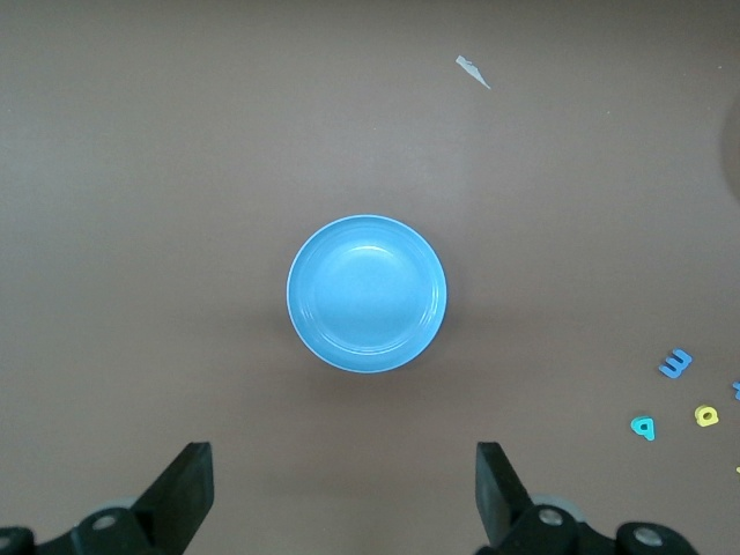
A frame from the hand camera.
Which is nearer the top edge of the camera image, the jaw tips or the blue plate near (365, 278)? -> The blue plate near (365, 278).
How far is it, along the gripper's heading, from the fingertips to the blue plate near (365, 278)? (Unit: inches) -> About 16 inches.
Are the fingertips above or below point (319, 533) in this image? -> Above.
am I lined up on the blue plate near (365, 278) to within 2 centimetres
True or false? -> false
